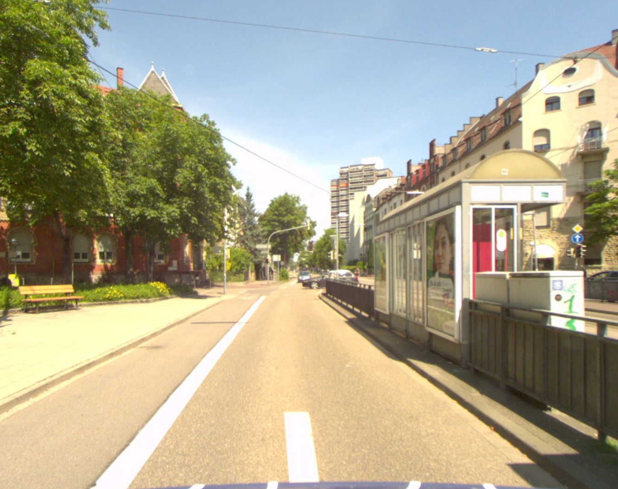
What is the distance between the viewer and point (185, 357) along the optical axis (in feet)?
25.4

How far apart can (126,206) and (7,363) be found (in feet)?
48.5

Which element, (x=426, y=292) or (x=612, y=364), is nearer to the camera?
(x=612, y=364)

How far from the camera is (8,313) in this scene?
11.9m

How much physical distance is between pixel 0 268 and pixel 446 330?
110 feet

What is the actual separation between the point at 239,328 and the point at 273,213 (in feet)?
197

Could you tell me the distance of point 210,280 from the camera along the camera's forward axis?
41.0 metres

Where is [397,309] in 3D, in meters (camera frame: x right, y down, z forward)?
(1.84, 1.40, 9.10)

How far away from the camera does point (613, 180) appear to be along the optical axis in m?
38.0

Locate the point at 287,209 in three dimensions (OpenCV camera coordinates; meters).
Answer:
(-3.48, -4.85, 61.42)

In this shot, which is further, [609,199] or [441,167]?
[441,167]

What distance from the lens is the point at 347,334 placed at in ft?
34.5

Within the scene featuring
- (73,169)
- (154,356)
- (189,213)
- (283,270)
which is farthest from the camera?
(283,270)

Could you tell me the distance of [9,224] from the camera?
2956 centimetres

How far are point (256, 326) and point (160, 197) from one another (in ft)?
48.5

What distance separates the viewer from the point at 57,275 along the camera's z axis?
1261 inches

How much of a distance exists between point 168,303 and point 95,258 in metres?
19.8

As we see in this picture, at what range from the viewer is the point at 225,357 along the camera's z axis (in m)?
7.72

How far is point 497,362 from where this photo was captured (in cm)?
503

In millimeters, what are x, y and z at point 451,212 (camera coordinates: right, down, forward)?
(1974, -429, 6199)

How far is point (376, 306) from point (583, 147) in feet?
119

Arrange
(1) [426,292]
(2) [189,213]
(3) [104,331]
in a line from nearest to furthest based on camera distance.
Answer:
(1) [426,292]
(3) [104,331]
(2) [189,213]

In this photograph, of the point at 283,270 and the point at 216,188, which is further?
the point at 283,270
